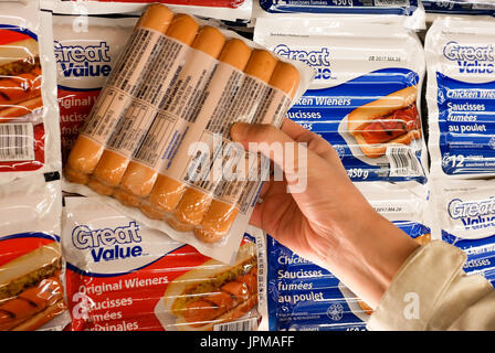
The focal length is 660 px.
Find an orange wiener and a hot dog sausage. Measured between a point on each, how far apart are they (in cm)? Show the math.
Orange wiener: pixel (209, 47), depth: about 45.3 cm
Hot dog sausage: pixel (118, 159), depth: about 44.1 cm
Gap in the image plane: about 9.7 cm
Depth gap = 45.3 - 44.1 = 1.2 cm
Straight-line distance = sqrt(gap in the image plane^2 + depth gap^2) = sqrt(9.7^2 + 1.2^2) = 9.8 cm
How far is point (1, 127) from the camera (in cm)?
42.9
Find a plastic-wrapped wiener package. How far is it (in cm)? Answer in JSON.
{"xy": [150, 277], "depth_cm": 47.6}
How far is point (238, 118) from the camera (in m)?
0.453
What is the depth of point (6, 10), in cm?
43.7
